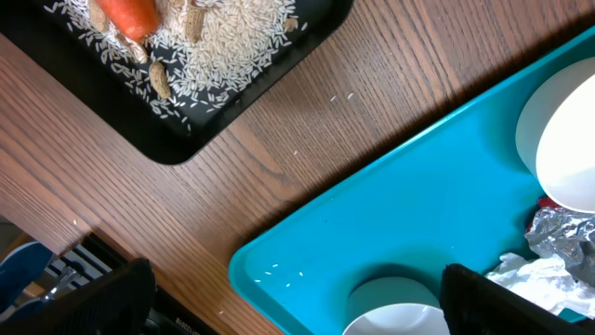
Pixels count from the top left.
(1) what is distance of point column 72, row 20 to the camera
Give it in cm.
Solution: 21.8
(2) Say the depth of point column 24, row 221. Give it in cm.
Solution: 30.8
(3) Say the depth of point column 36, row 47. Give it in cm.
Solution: 21.6
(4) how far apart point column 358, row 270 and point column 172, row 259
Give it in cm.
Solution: 20.0
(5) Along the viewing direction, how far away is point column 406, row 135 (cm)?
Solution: 25.7
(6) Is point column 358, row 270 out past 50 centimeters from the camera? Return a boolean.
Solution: false
